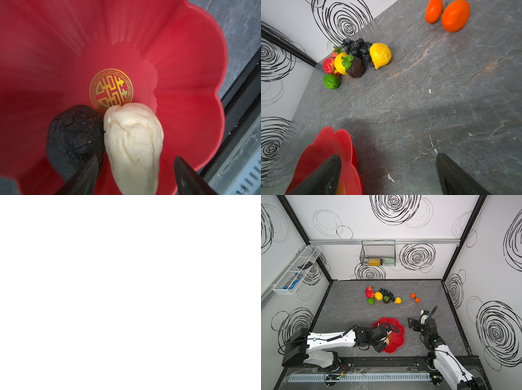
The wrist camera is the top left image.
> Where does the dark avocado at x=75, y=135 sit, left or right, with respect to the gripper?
left
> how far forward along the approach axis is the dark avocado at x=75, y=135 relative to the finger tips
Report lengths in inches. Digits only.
0.6
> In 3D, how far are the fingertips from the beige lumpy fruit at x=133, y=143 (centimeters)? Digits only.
1.8
